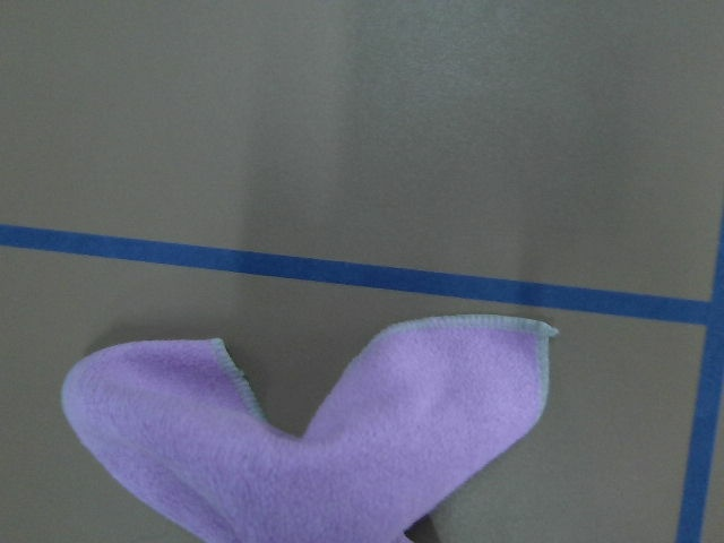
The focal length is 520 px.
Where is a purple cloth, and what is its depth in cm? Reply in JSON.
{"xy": [444, 390], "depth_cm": 20.0}
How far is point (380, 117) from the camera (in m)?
0.227
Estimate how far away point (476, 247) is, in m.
0.225
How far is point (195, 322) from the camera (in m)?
0.239
